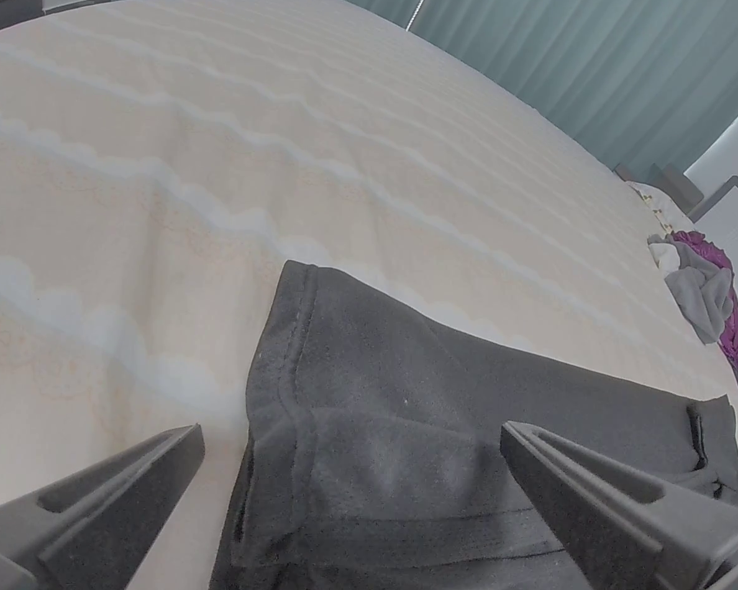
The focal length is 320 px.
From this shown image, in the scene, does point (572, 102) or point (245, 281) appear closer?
point (245, 281)

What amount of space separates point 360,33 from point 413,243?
0.627 meters

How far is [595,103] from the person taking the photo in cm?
122.2

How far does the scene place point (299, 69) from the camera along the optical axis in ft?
0.937

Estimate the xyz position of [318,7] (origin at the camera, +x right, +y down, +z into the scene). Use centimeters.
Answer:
(-11.6, -70.6, 61.2)

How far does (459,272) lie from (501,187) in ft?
0.588

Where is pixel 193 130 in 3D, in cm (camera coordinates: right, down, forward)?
(-10.6, -10.0, 16.5)

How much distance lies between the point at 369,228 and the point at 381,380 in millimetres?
94

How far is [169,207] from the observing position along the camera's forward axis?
129 mm

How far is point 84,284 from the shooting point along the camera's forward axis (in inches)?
3.69

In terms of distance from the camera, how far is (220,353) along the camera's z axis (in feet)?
0.352

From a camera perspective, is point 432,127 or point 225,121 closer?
point 225,121

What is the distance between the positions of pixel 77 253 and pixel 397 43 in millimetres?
822

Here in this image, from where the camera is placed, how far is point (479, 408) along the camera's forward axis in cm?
13.3

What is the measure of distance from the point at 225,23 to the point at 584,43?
1.564m

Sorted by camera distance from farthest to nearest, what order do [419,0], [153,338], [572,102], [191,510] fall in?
[572,102] > [419,0] > [153,338] > [191,510]

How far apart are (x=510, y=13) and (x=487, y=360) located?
1593mm

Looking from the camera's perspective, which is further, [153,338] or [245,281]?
[245,281]

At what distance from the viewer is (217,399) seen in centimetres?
9.8

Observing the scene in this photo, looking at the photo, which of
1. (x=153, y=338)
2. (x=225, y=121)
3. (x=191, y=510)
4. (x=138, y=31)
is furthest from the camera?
(x=138, y=31)

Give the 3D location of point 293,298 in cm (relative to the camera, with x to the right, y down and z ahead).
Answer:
(-3.0, 0.1, 12.5)

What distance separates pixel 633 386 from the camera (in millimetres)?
207

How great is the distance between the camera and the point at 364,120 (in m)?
0.268
